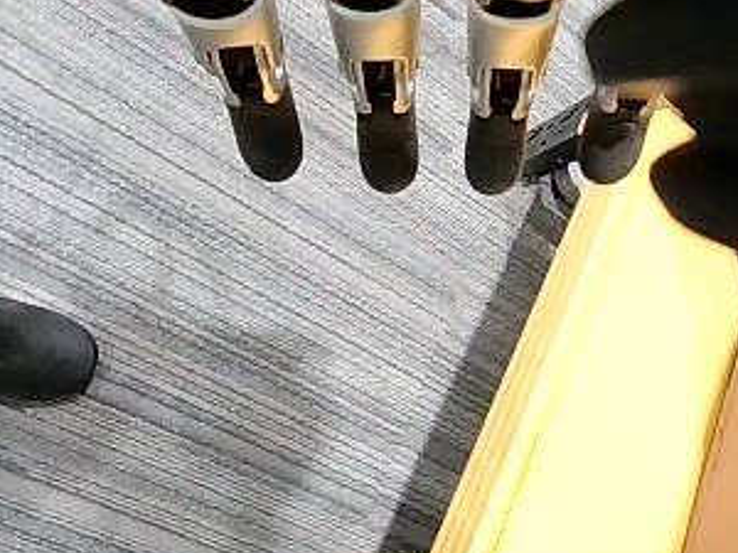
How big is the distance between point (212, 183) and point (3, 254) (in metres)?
0.158

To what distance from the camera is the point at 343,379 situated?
63.2 centimetres

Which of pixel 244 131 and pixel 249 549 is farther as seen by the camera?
pixel 249 549

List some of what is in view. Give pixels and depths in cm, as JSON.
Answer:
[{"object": "carpet", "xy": [116, 421], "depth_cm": 56.4}]

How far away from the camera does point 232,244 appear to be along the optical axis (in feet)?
2.015

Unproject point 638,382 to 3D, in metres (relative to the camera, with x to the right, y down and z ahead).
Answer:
(0.187, 0.073, 0.498)

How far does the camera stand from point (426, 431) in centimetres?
65.3

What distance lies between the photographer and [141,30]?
0.610 metres

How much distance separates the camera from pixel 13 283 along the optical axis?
1.806 ft

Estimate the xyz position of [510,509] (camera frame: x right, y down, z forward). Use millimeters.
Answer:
(89, 147, 457)

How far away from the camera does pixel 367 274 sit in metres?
0.654

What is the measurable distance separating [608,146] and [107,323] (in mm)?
491

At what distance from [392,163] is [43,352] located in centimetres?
42.1

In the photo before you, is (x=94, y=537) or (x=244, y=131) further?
(x=94, y=537)

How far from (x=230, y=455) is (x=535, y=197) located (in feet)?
1.246

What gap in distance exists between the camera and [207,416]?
58.7 centimetres

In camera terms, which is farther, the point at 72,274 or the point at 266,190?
the point at 266,190

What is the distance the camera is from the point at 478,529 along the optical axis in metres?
0.452
